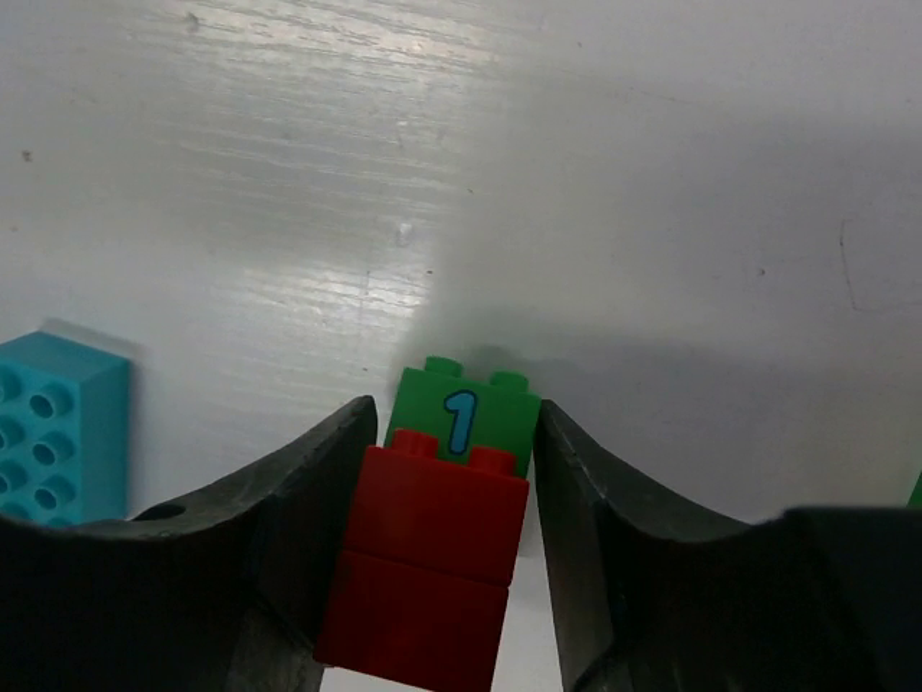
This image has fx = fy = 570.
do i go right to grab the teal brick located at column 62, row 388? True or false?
false
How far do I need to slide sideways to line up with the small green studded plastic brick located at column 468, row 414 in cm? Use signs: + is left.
-0.5
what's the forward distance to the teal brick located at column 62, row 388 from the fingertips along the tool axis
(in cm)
0.8
